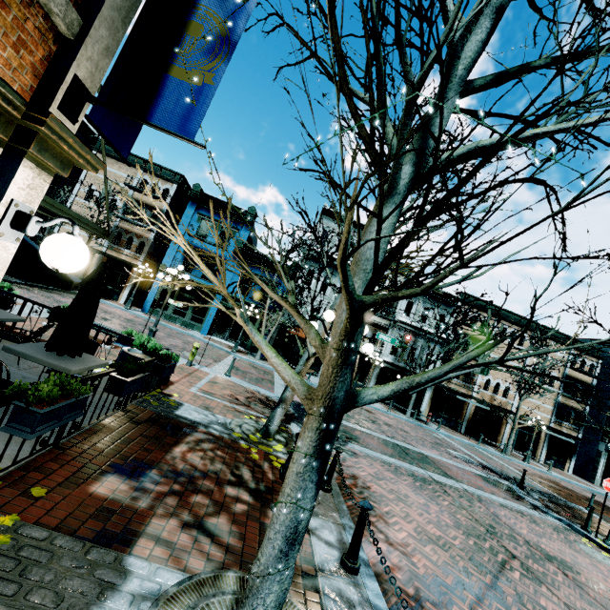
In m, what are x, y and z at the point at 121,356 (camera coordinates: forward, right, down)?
(7.27, -4.37, 1.24)

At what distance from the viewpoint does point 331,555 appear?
4.27 metres

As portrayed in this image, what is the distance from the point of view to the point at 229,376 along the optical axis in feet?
42.9

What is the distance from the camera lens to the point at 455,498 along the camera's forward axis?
9.14 meters

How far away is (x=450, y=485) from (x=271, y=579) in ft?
33.6

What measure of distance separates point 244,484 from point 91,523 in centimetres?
242

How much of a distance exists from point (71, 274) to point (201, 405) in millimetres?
4503

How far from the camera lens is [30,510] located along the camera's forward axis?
319cm

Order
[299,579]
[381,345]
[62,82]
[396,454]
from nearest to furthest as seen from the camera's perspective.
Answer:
[62,82]
[299,579]
[396,454]
[381,345]

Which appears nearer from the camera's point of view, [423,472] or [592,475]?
[423,472]

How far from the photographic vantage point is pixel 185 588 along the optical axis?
2.96m

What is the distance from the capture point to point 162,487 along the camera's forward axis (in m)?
4.35

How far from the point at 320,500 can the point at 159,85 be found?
6.46m

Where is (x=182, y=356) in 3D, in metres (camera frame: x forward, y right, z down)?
(14.21, -5.71, 2.42)

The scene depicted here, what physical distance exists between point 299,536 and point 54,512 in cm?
280

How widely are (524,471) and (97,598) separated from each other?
17.3 meters

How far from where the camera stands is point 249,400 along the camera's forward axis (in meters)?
10.6

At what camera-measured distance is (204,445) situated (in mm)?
6102

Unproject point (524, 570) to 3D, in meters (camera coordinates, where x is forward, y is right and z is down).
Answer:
(6.36, 4.58, 5.53)

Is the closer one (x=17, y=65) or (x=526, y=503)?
(x=17, y=65)

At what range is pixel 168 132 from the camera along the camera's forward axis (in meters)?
2.53

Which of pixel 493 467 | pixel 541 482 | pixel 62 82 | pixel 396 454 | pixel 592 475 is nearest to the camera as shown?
pixel 62 82

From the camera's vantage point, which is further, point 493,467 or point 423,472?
point 493,467
